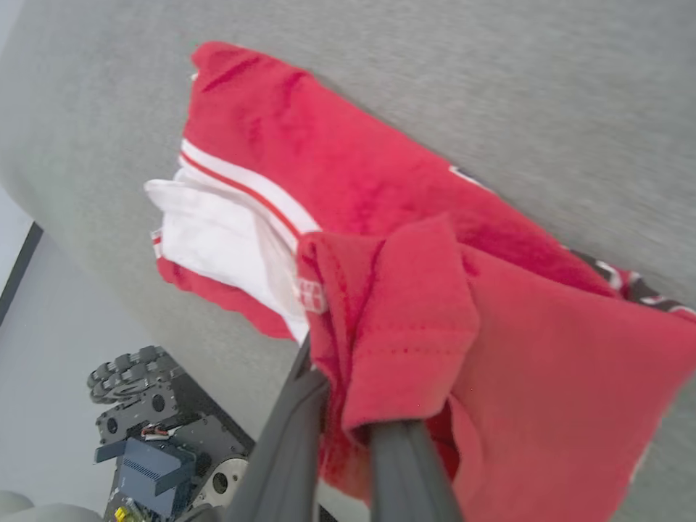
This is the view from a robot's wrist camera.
From the camera's point of view, is the spot at pixel column 409, row 167 or the spot at pixel column 229, row 300 farther away? Answer in a sentence.
The spot at pixel column 229, row 300 is the more distant one.

Distance from the spot at pixel column 313, row 66 to the spot at pixel column 229, row 300? Use cm. Answer in a sentence.
The distance is about 14.6 cm.

From this vantage point, how far off is the spot at pixel column 177, row 316? Use cm. Tell me briefly.
Roughly 25.7 cm.

Is the spot at pixel column 258, row 164 more than 10 cm from where the picture was taken? Answer yes or no.
yes

Say whether the spot at pixel column 313, row 66 is located less than 40 cm from the camera that shot this. Answer yes or no.
yes

